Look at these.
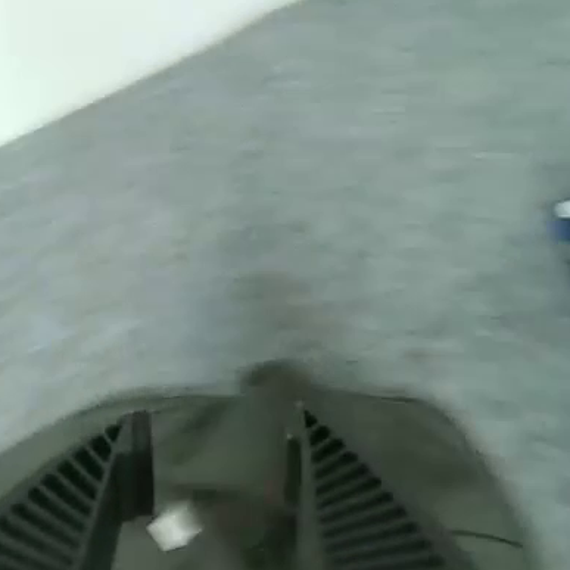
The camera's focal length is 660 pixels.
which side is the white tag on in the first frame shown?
left
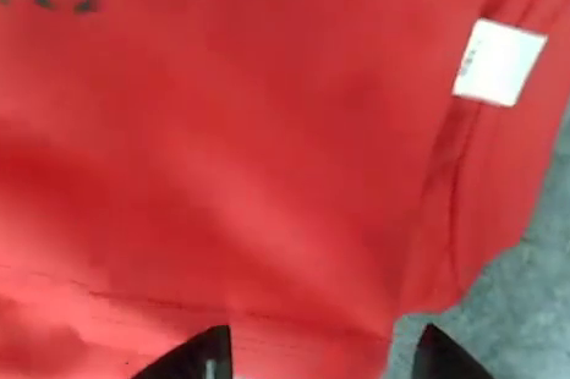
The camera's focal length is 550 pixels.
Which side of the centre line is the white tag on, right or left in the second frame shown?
right
